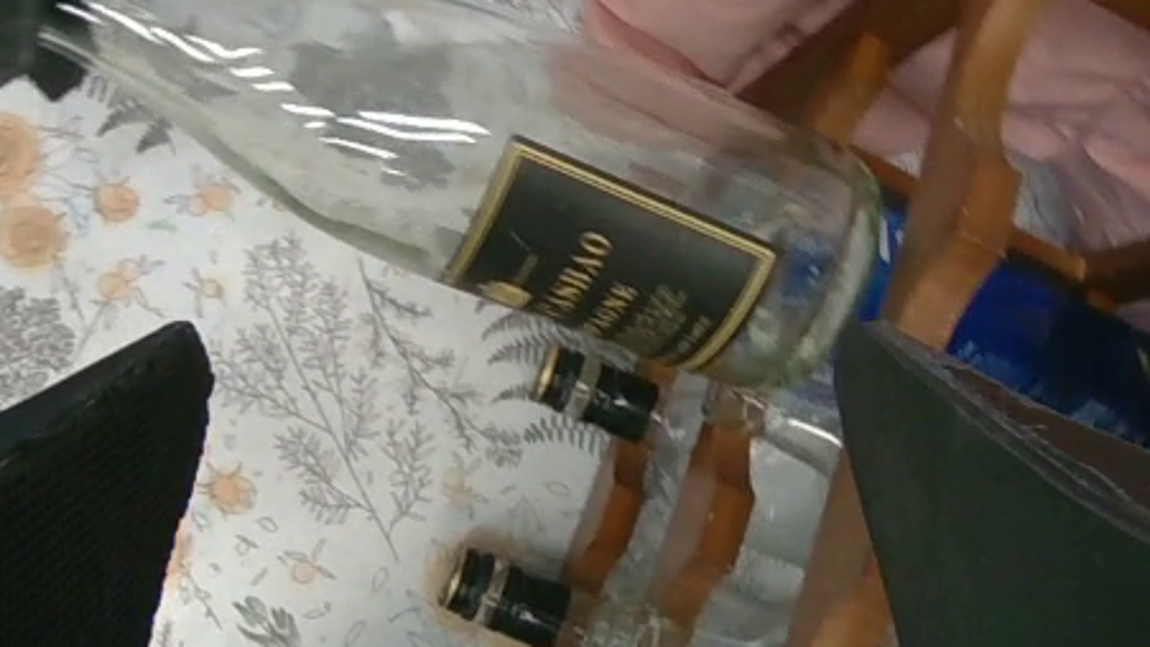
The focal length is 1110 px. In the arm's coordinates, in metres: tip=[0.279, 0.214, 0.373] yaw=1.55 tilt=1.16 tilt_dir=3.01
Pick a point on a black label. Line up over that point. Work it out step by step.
Black label: at (613, 258)
Where the gripper would land: (335, 460)
Offset right in the picture ≈ 0.056 m
Offset up in the picture ≈ 0.045 m
Picture right, in the arm's axes = (cos(yaw), sin(yaw)) = (cos(1.55), sin(1.55)) = (0.021, 1.000)
Picture up, in the arm's axes = (-sin(yaw), cos(yaw)) = (-1.000, 0.021)
Move = offset right × picture right + offset up × picture up = 0.056 × (0.021, 1.000) + 0.045 × (-1.000, 0.021) = (-0.044, 0.057) m
Target = tip + move = (0.279, 0.214) + (-0.044, 0.057) = (0.235, 0.271) m
Length of the move = √((-0.044)² + 0.057²) = 0.072 m
Lined up before moving (within 0.02 m)? 0.072 ≥ 0.02, so no
